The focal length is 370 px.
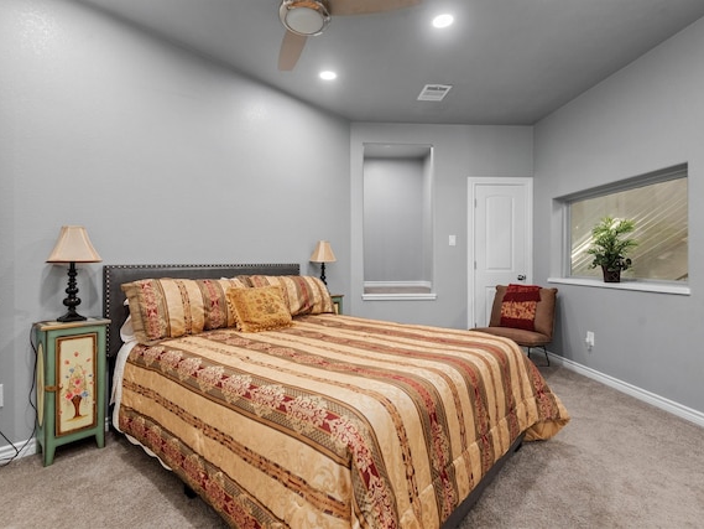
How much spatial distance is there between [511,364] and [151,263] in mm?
2526

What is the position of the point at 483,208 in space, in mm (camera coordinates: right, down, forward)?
(1639, -696, 4595)

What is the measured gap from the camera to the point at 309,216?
3.95 metres

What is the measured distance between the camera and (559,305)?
409cm

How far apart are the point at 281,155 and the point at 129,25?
59.4 inches

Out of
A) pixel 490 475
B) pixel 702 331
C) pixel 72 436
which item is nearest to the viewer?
pixel 490 475

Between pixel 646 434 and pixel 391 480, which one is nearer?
pixel 391 480

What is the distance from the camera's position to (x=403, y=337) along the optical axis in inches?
88.0

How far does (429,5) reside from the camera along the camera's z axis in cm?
242

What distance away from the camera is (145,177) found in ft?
8.82

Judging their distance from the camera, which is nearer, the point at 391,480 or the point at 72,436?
the point at 391,480

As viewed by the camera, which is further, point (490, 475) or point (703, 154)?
point (703, 154)

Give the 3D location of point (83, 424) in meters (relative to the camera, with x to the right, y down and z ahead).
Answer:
(-1.57, 0.93, 2.13)

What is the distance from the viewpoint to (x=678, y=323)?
108 inches

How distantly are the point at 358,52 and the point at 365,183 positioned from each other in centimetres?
341

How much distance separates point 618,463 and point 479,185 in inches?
130

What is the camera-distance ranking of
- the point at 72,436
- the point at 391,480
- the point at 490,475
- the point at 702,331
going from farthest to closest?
the point at 702,331, the point at 72,436, the point at 490,475, the point at 391,480

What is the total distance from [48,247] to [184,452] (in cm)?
159

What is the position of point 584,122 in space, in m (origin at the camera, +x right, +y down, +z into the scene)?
(2.36, -1.44, 3.73)

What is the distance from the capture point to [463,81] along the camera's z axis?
3.46m

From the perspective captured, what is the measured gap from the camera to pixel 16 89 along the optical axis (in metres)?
2.13

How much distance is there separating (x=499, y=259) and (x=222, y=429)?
13.1 feet

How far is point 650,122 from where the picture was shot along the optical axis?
301 centimetres
